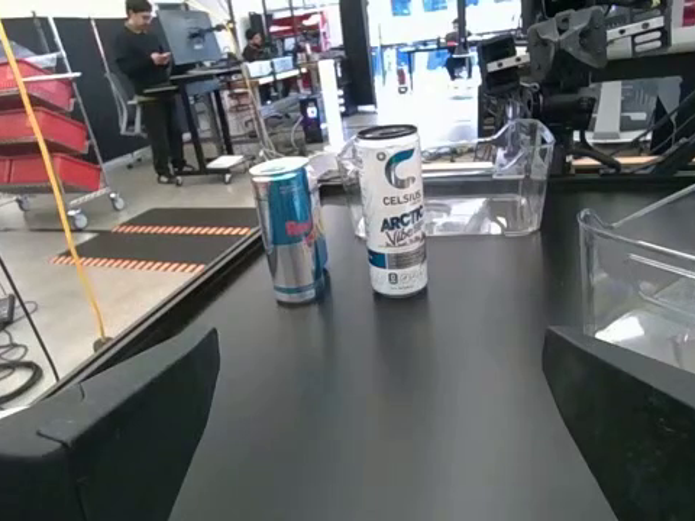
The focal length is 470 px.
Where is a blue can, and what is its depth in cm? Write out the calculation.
Location: (290, 230)
Endpoints: (279, 157), (305, 303)
Size in pixels = √((305 − 279)² + (303 − 157)²) = 148 px
Physical size ≈ 14.5 cm
Distance from the camera = focal length × physical size ÷ size in pixels = 470 × 14.5 ÷ 148 = 46.0 cm
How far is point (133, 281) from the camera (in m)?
2.615
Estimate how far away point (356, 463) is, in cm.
28.7
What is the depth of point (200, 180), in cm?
444.5
